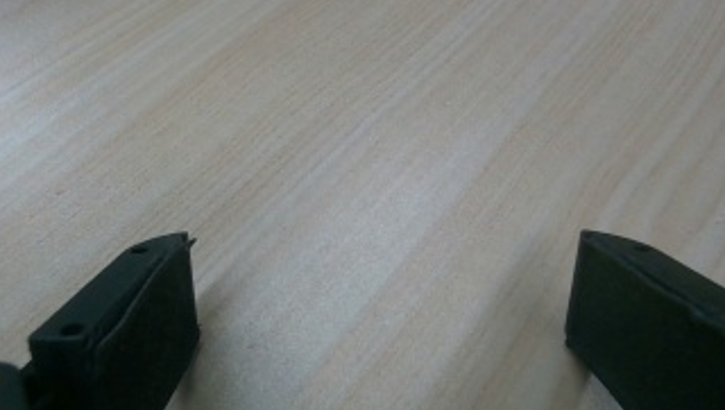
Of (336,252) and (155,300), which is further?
(336,252)

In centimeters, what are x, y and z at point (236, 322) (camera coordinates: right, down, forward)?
(-2.8, 2.6, 10.6)

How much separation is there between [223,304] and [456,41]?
10.5cm

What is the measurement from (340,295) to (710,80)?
0.13 m

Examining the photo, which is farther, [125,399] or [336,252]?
[336,252]

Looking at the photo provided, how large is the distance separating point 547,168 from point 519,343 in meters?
0.05

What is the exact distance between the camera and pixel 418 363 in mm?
103

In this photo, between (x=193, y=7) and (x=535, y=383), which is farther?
(x=193, y=7)

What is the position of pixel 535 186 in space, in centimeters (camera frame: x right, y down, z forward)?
(4.4, -0.5, 12.8)

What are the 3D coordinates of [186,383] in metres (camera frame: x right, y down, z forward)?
(-0.037, 0.037, 0.099)

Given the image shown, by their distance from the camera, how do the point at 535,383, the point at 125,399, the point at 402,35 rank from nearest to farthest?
1. the point at 125,399
2. the point at 535,383
3. the point at 402,35

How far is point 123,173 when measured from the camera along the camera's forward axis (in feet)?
0.41

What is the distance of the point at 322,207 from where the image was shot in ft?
0.40

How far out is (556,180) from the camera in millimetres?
129

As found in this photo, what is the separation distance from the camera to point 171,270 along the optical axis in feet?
0.26

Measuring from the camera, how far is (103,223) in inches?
4.61

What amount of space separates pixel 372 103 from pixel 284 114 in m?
0.03

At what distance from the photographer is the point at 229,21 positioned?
156mm

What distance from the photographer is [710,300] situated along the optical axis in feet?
0.21

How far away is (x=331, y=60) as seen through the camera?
149 millimetres

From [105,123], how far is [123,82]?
15 millimetres

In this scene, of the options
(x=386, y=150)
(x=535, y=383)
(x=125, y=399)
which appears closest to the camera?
(x=125, y=399)
